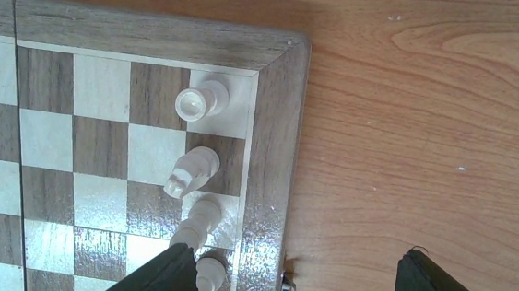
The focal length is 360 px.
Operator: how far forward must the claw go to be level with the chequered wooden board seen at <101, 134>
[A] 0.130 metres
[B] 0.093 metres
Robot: [B] 0.093 metres
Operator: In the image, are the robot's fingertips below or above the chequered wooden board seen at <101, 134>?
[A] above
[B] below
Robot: [B] below
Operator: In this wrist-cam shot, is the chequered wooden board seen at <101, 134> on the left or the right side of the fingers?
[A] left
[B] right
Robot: [A] left
